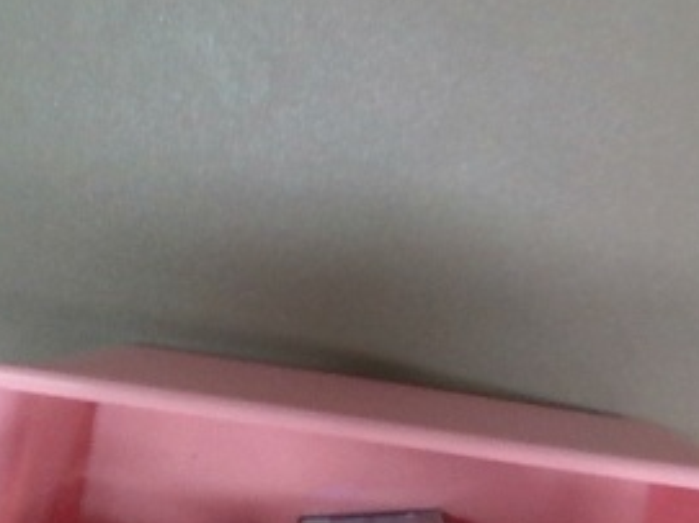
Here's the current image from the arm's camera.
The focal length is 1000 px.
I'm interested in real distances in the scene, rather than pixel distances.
1. What's the straight distance from the point at (292,166) over to the point at (117,390)?
3.2 inches
2. What's the straight distance from the point at (14,413) over to the point at (3,166)?
2.7 inches
3. What's the straight distance from the point at (576,349) over to the point at (19,202)?
5.1 inches
4. Of the two, the point at (3,166) and the point at (117,390), which is closest to the camera?
the point at (117,390)
5. Could you estimate how much farther the point at (19,202) is from the camera than the point at (14,413)?
1.9 inches
6. What depth does the camera see the point at (292,166) at?
8.8 inches
7. Estimate how far from the lens the point at (576,349) is.
9.0 inches
